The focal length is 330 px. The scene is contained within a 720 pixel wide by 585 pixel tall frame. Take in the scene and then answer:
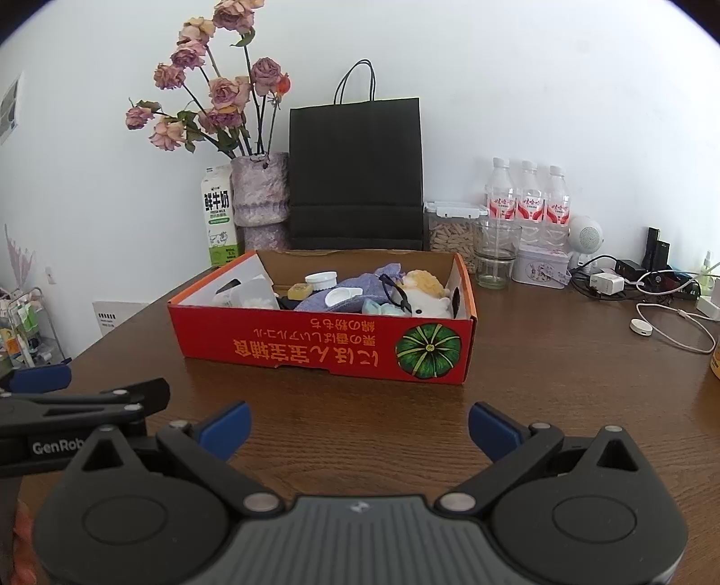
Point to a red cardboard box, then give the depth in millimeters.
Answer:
[315,349], 321 millimeters

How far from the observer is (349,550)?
4.4 cm

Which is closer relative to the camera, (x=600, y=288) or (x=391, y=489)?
(x=391, y=489)

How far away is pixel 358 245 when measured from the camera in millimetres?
623

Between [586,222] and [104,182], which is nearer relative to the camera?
[586,222]

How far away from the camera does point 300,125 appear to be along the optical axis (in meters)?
0.550

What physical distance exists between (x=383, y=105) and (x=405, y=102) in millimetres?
42

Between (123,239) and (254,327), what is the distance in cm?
91.6

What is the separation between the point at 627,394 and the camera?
0.269 meters

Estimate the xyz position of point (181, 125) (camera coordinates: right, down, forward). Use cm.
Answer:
(-34.9, -38.6, 49.4)

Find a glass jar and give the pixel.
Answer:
(495, 259)

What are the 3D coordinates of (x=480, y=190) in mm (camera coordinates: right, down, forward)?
(249, -283, 631)

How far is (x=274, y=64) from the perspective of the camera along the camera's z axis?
0.440m

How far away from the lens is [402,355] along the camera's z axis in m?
0.305

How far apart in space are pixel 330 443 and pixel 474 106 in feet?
2.202

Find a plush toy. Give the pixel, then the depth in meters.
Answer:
(428, 297), 0.379 meters

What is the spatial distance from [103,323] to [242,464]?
1.283 meters

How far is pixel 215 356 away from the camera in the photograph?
1.169ft

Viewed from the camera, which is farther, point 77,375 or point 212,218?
point 212,218

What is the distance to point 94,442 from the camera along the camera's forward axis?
0.206 ft
